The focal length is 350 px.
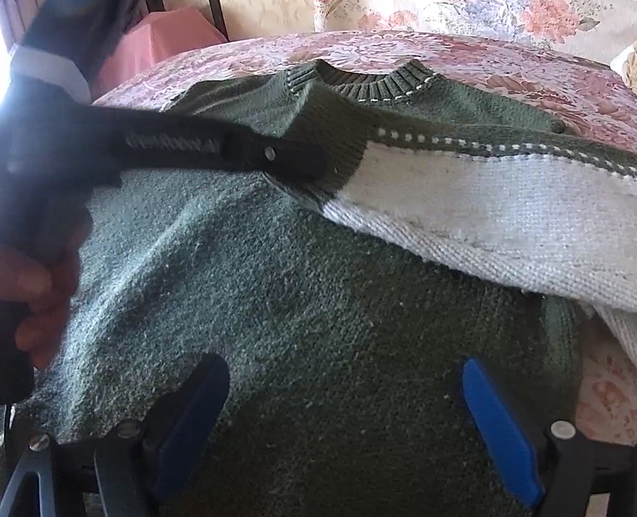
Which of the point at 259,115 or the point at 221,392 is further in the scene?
the point at 259,115

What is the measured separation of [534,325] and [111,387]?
0.179 m

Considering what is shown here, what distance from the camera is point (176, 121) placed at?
3.40 inches

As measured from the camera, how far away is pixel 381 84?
0.270 m

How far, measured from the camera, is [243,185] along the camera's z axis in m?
0.217

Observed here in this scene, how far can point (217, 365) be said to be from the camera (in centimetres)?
10.3

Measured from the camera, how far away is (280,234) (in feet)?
0.566

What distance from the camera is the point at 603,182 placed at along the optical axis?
12.1 cm

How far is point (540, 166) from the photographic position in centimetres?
14.2

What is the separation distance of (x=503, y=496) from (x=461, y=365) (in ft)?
0.161

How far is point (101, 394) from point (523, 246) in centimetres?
19.1

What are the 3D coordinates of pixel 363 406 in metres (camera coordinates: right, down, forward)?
(0.014, 0.049, 0.108)

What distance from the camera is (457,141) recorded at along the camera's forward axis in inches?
6.89

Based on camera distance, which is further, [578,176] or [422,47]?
[422,47]

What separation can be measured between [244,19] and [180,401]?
1.147 m

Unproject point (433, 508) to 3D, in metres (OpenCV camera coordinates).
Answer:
(0.033, 0.075, 0.080)

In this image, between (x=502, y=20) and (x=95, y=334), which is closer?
(x=95, y=334)
